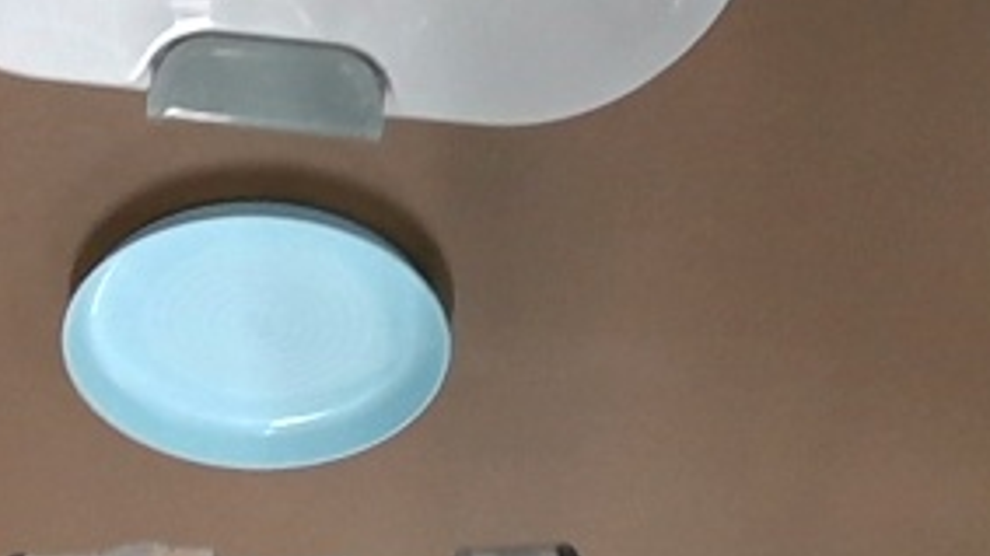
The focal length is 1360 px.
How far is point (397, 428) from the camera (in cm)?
70.3
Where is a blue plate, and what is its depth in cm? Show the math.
Position in the image: (250, 333)
Edges: (64, 335), (449, 335)
Span in pixels = 449 − 64 = 385 px
True span ≈ 18.7 cm
Depth = focal length × true span ÷ span in pixels = 1360 × 18.7 ÷ 385 = 66.1 cm
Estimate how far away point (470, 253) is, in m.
0.647
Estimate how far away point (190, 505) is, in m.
0.784
